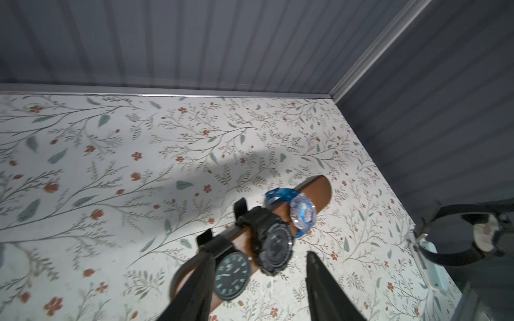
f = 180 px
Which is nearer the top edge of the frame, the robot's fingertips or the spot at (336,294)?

The robot's fingertips

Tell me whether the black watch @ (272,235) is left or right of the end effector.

Right

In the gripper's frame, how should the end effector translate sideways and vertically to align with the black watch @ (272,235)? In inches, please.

0.6 inches right and 2.4 inches down

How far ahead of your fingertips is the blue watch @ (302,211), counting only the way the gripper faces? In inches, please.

About 4.3 inches

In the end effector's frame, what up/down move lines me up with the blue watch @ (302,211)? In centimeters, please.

6.4 centimeters down

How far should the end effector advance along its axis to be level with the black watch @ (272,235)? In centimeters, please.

About 7.1 centimeters

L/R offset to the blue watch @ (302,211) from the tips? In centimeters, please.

5.6 centimeters right

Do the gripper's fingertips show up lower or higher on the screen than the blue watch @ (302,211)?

Lower

